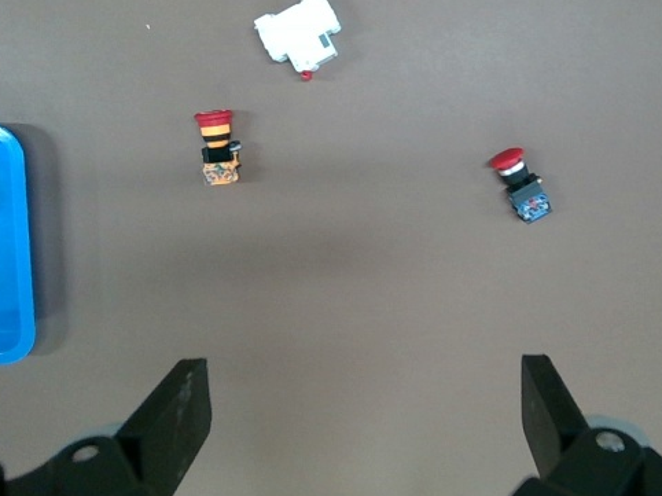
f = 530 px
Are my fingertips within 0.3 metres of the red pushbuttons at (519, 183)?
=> no
